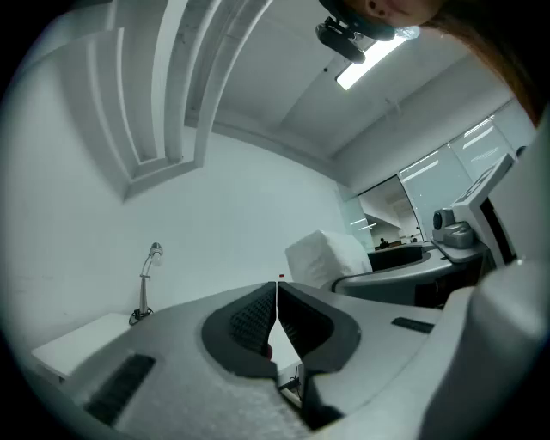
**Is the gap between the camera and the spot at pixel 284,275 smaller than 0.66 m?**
Nope

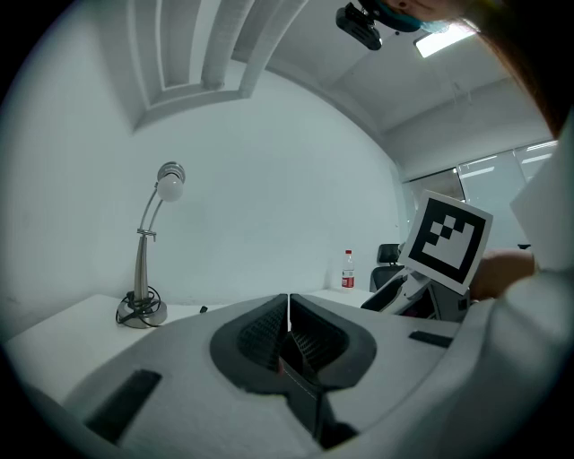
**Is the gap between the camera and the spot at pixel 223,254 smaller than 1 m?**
Yep

